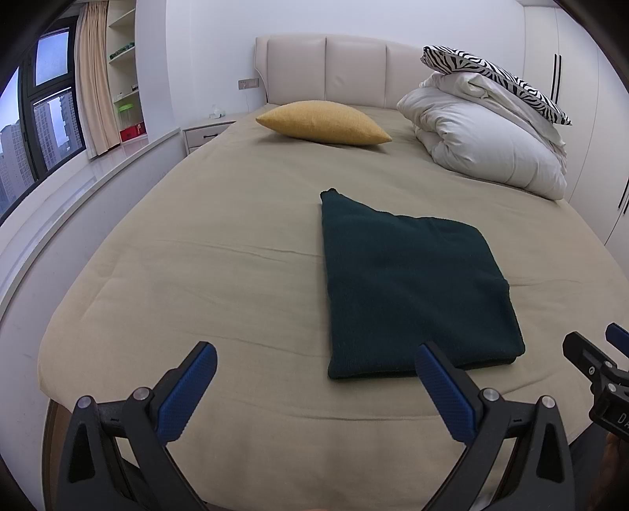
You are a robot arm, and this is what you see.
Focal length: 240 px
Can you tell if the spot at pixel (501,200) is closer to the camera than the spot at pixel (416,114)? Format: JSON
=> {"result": true}
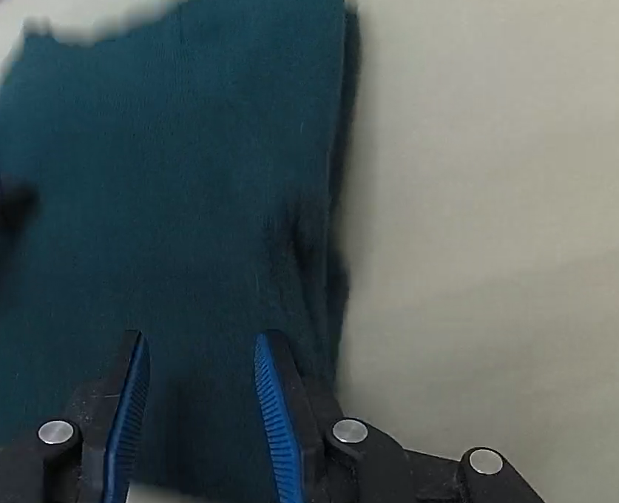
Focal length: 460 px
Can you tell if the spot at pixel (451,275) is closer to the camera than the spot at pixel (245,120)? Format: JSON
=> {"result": true}
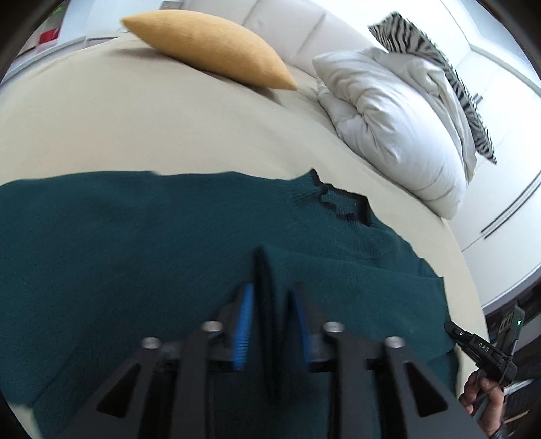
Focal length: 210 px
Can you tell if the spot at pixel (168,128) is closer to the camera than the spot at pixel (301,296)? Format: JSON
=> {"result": false}
